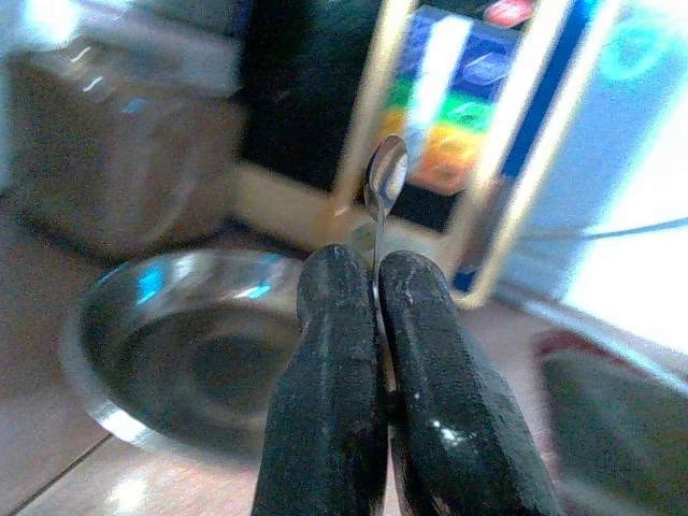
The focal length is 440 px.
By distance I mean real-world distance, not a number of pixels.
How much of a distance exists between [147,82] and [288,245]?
0.15 m

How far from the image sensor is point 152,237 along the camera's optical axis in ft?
0.93

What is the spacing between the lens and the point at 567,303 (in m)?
0.47

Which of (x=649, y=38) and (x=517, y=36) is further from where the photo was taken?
(x=649, y=38)

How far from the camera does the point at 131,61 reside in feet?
0.79

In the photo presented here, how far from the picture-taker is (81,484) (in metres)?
0.16

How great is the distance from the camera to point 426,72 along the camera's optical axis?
0.28 meters

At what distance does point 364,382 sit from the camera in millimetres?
61

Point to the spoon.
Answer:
[385, 178]

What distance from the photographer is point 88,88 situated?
0.771 ft

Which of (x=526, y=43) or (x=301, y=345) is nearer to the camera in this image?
(x=301, y=345)

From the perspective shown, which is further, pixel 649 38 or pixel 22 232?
pixel 649 38

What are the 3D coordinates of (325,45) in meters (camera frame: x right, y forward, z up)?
(-0.016, 0.291, 0.142)

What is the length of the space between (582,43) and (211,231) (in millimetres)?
278

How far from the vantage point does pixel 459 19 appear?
0.867ft

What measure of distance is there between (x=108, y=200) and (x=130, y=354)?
0.10 meters

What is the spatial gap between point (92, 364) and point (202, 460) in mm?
60

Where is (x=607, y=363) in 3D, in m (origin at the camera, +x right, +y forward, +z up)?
(0.232, 0.389, -0.096)
